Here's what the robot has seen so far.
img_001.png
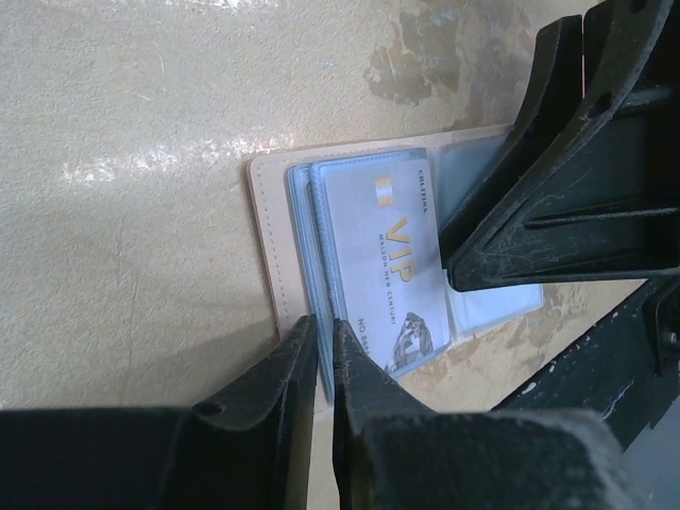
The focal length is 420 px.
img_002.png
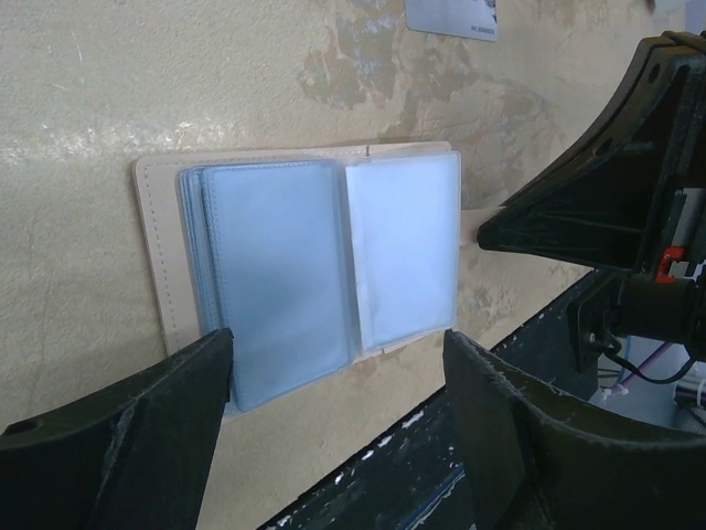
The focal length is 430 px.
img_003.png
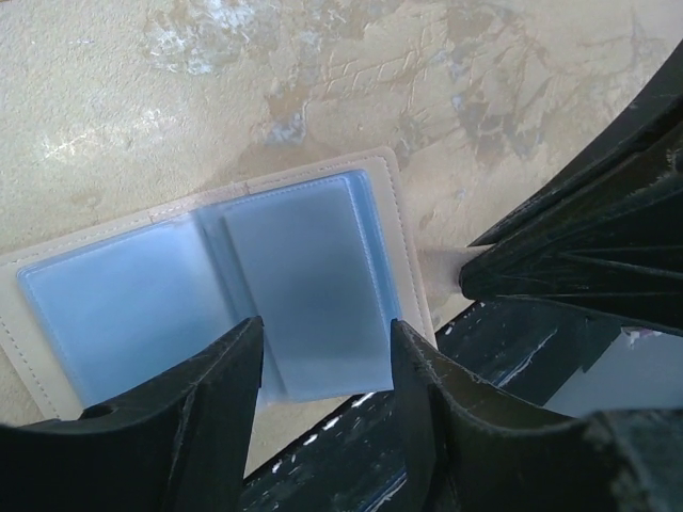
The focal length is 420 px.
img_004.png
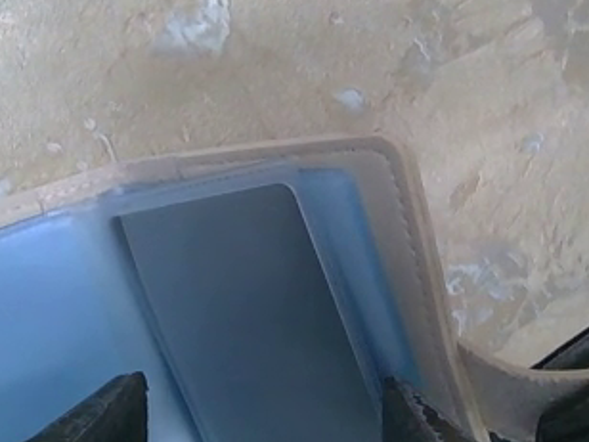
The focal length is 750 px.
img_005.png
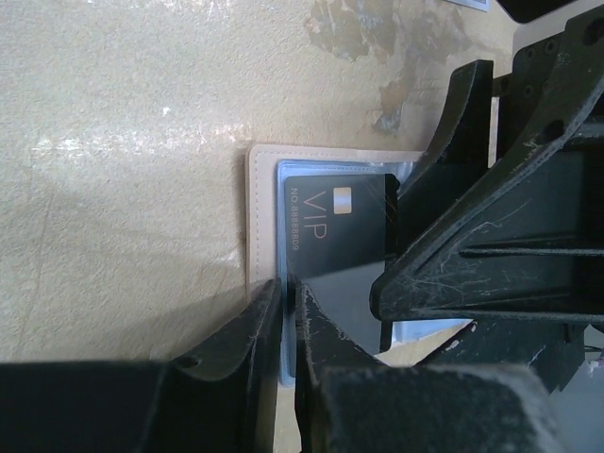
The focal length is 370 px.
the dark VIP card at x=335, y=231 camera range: 16 cm
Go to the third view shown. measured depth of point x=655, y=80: 11 cm
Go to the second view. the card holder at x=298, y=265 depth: 18 cm
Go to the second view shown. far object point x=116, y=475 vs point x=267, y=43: point x=267, y=43
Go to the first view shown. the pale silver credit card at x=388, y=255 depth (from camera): 17 cm
